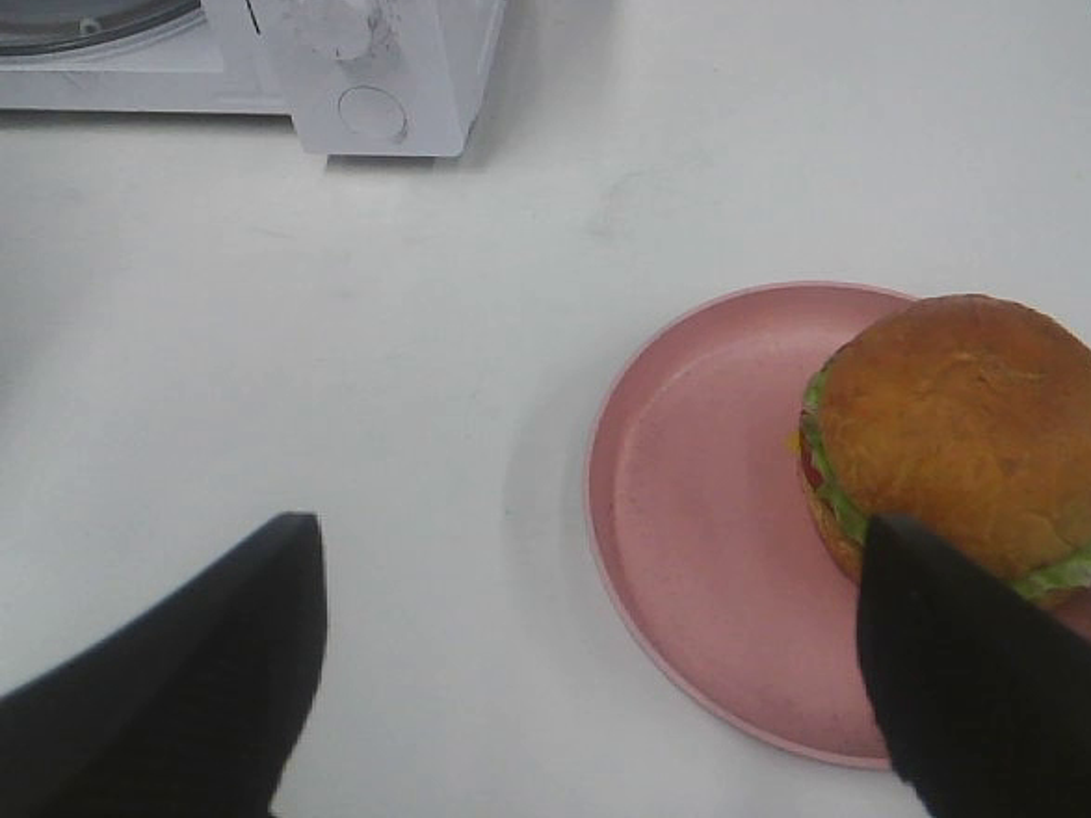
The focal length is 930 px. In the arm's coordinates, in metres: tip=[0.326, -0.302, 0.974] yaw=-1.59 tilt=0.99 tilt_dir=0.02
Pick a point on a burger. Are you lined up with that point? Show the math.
Burger: at (971, 445)
Spot straight below the gripper: below the picture
Error right in the picture ≈ 0.116 m
Error up in the picture ≈ 0.099 m
Picture right, in the arm's axes = (cos(yaw), sin(yaw)) = (cos(-1.59), sin(-1.59)) = (-0.019, -1.000)
Picture up, in the arm's axes = (-sin(yaw), cos(yaw)) = (1.000, -0.019)
Move = error right × picture right + error up × picture up = 0.116 × (-0.019, -1.000) + 0.099 × (1.000, -0.019) = (0.097, -0.118) m
New position = tip + move = (0.326, -0.302) + (0.097, -0.118) = (0.423, -0.420) m
Distance to move = √(0.097² + (-0.118)²) = 0.153 m
Lined up (within 0.02 m)? 0.153 ≥ 0.02, so no
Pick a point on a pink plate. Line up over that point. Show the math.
Pink plate: at (697, 521)
Spot straight below the gripper: below the picture
Error right in the picture ≈ 0.039 m
Error up in the picture ≈ 0.119 m
Picture right, in the arm's axes = (cos(yaw), sin(yaw)) = (cos(-1.59), sin(-1.59)) = (-0.019, -1.000)
Picture up, in the arm's axes = (-sin(yaw), cos(yaw)) = (1.000, -0.019)
Move = error right × picture right + error up × picture up = 0.039 × (-0.019, -1.000) + 0.119 × (1.000, -0.019) = (0.118, -0.041) m
New position = tip + move = (0.326, -0.302) + (0.118, -0.041) = (0.444, -0.343) m
Distance to move = √(0.118² + (-0.041)²) = 0.125 m
Already lined up (within 0.02 m)? 0.125 ≥ 0.02, so no
